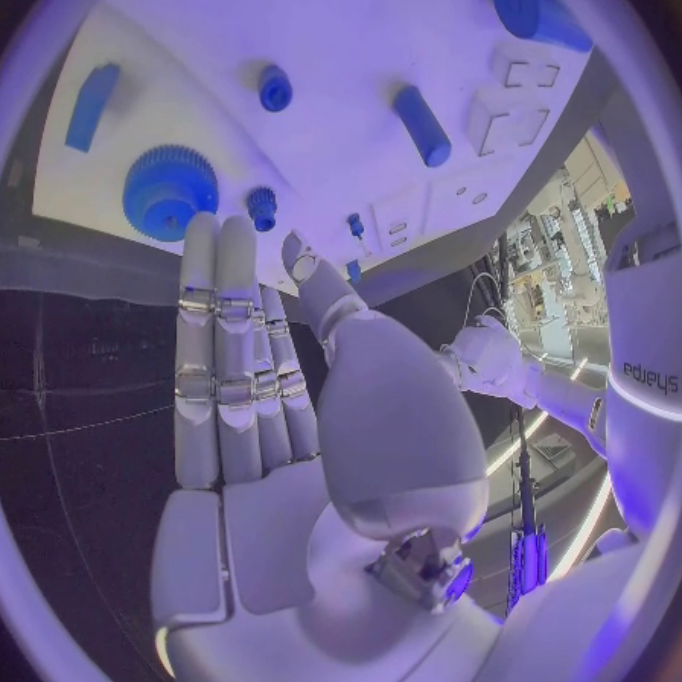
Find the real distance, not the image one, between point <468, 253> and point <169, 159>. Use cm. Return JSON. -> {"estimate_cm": 60.9}
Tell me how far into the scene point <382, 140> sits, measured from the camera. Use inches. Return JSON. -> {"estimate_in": 4.3}
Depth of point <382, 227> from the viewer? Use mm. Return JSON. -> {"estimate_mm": 228}
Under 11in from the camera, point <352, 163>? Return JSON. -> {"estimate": true}
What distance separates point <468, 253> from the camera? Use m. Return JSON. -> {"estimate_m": 0.479}
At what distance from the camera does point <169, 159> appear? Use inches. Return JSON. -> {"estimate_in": 2.6}
